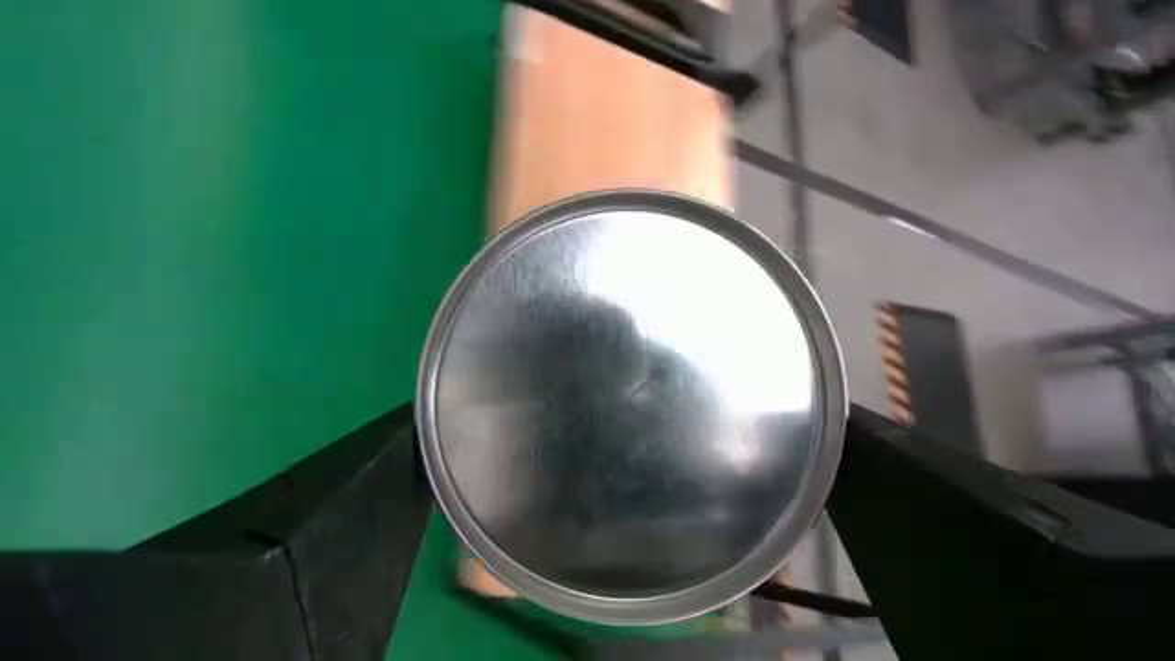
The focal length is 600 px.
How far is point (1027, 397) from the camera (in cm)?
230.2
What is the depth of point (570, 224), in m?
0.096
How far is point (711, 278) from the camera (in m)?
0.095
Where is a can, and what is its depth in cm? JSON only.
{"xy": [632, 404], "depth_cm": 9.4}
